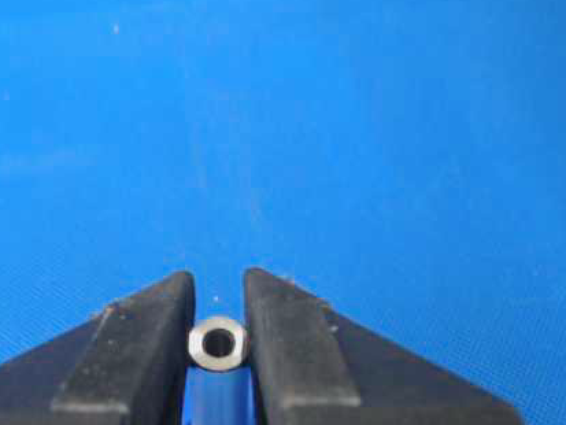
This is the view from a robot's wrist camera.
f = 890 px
Quick one: depth of the surface at column 44, row 402? No need to be exact. Write numbers in words.
ninety-five millimetres
Quick one: depth of the surface at column 6, row 387? No need to be exact. Write numbers in words.
one hundred millimetres
Quick one: depth of the surface at column 372, row 235? No need to be exact. Write numbers in words.
two hundred sixty-eight millimetres
Quick one: depth of the surface at column 45, row 158? No need to be exact. Write numbers in words.
two hundred eighty millimetres
Quick one: depth of the surface at column 328, row 368? No need to be exact. Write numbers in words.
one hundred one millimetres
